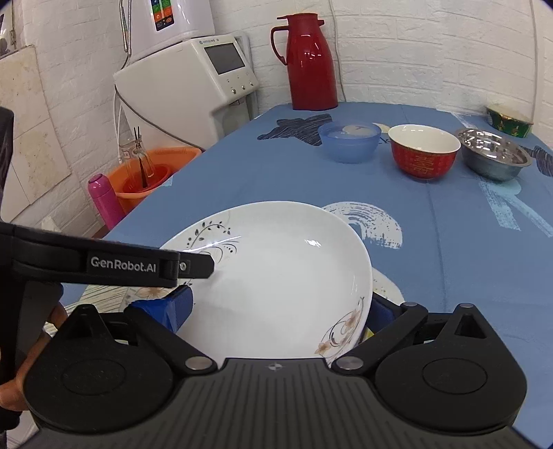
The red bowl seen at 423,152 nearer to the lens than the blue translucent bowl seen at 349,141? Yes
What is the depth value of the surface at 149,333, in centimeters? 6.6 cm
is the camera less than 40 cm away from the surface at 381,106 No
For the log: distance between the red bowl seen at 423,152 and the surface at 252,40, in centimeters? 71.2 cm
